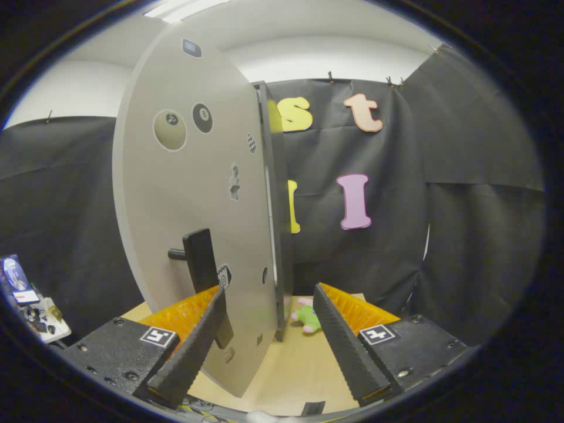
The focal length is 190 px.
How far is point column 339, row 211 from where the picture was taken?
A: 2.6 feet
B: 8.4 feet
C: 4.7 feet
C
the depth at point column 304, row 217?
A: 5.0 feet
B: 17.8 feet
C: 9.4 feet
A
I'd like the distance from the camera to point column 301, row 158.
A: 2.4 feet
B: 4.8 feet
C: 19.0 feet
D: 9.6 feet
B
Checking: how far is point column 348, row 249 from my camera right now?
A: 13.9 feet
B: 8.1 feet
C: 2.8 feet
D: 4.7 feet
D
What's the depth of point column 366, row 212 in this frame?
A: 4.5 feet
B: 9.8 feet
A
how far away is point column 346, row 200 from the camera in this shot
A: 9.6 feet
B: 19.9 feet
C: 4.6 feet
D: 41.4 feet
C
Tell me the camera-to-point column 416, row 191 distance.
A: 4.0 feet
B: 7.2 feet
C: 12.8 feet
A
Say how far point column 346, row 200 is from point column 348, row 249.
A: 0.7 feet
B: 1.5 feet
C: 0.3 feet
B
